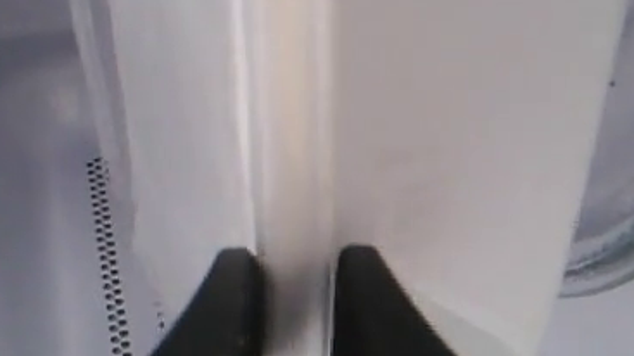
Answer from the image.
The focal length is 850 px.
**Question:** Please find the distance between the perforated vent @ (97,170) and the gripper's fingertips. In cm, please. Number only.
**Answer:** 25.1

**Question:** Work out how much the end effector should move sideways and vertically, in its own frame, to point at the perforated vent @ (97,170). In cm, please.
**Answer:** 8.1 left, 8.7 down

